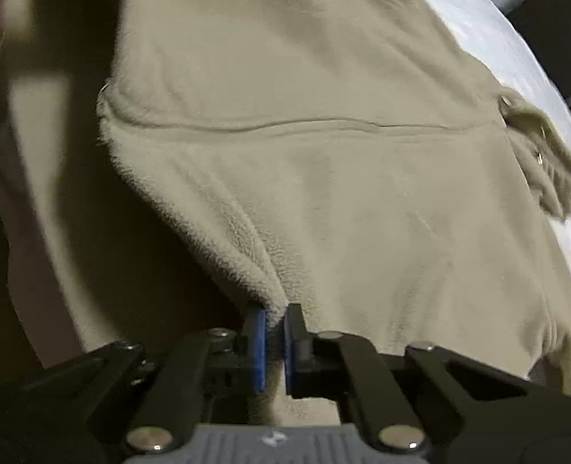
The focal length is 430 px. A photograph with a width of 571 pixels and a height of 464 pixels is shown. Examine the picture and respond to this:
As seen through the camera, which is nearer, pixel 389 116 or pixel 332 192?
pixel 332 192

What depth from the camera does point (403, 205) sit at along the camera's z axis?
1.059 feet

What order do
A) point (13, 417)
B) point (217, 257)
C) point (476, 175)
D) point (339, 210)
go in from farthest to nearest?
1. point (476, 175)
2. point (339, 210)
3. point (217, 257)
4. point (13, 417)

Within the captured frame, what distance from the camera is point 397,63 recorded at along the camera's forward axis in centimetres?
39.6

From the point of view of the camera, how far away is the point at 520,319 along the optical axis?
14.41 inches

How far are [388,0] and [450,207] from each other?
0.278 metres

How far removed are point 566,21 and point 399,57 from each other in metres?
2.376

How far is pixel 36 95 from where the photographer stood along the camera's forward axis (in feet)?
0.604

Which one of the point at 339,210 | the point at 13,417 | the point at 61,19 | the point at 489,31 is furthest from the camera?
the point at 489,31

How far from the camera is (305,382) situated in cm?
9.5

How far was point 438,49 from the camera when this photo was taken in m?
0.493

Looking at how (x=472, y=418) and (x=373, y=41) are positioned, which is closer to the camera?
(x=472, y=418)

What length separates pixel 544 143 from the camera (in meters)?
0.639

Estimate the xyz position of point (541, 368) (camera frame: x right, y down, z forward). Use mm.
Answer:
(280, 153, 394)

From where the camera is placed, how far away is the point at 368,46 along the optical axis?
1.225 feet

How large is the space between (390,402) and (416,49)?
460 mm

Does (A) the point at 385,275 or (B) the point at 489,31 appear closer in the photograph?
(A) the point at 385,275

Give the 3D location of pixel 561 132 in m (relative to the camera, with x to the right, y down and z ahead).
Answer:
(0.782, -0.271, 1.012)

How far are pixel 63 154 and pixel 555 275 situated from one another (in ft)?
1.783

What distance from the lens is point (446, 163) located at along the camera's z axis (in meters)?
0.395

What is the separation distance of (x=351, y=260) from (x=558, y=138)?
0.617 m

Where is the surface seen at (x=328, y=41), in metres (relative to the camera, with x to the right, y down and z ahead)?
(0.037, -0.163, 0.341)

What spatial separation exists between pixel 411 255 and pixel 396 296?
0.040 meters
